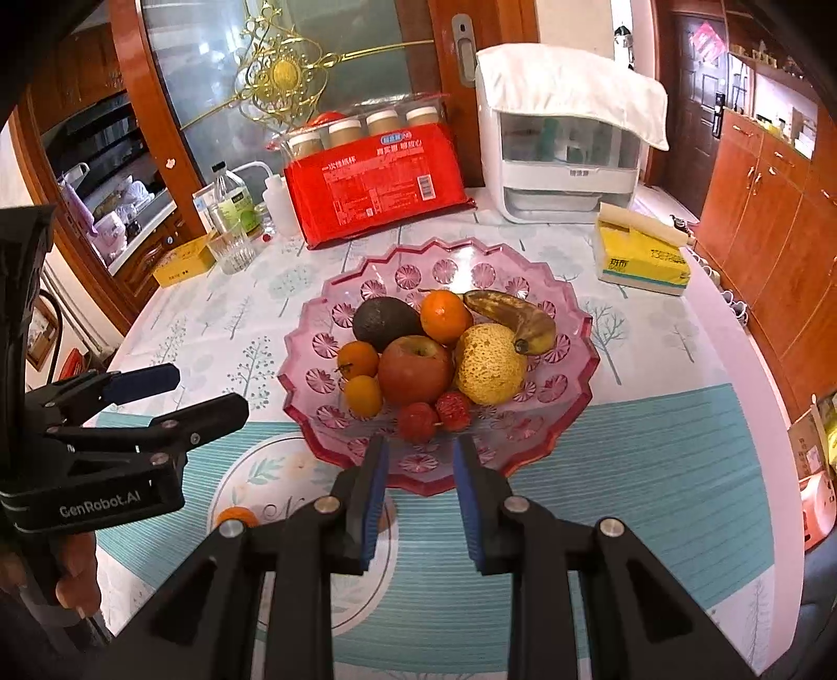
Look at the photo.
From the camera, how far is the red apple located at (414, 366)?
(1) 15.1 cm
(2) 26.1 cm
2
From the red apple located at (414, 366), how far is the yellow fruit located at (489, 366)?
(1) 1.7 cm
(2) 3.2 cm
(3) 0.9 cm
(4) 6.2 cm
4
What gripper opening do I need for the yellow fruit located at (489, 366)?
(1) 5.7 cm
(2) 12.3 cm
1
Could you estimate how far the yellow fruit located at (489, 366) is from the camera?
(1) 51.6 cm
(2) 24.3 cm
(3) 5.4 cm
(4) 11.4 cm
2
